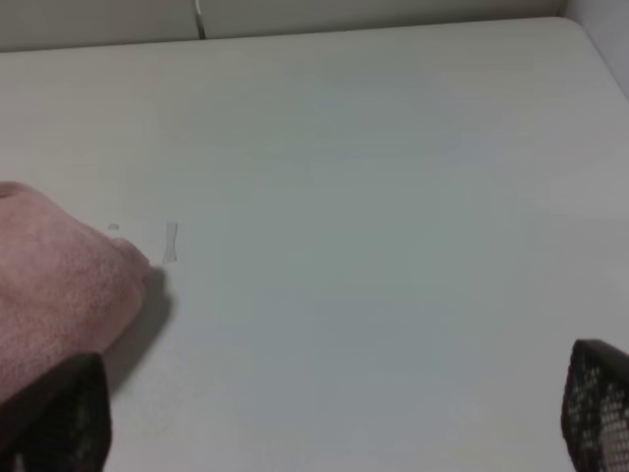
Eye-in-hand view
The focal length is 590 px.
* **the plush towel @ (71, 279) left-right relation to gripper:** left
